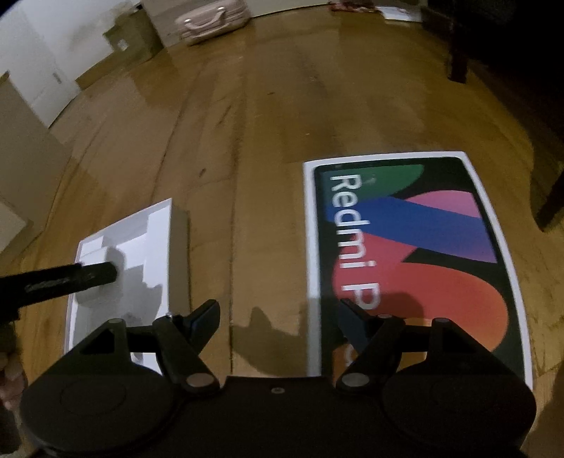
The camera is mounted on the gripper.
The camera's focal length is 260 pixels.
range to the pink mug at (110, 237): not visible
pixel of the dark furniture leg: (458, 53)
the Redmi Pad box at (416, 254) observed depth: 17.7 cm
